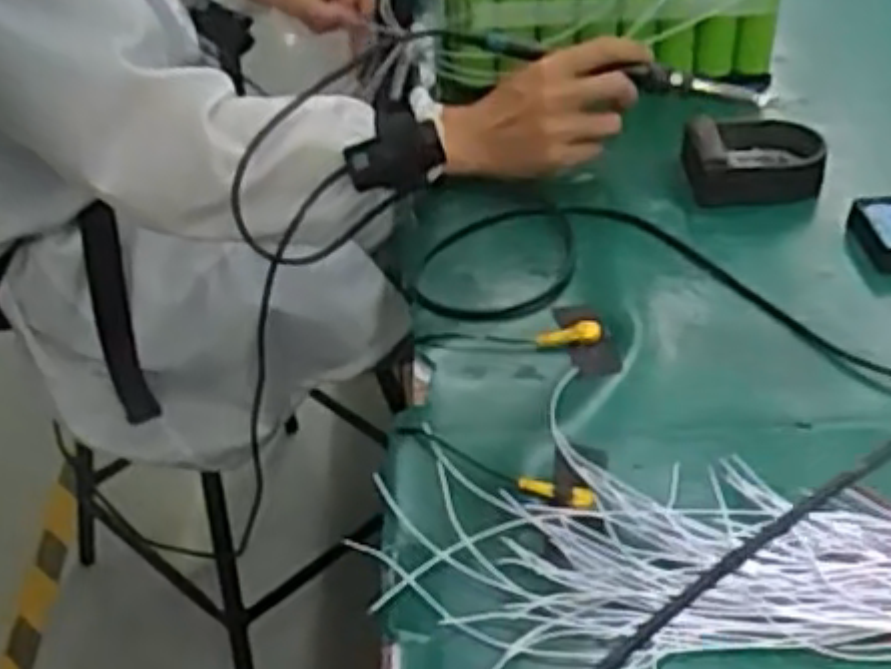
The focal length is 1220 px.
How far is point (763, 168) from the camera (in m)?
0.914
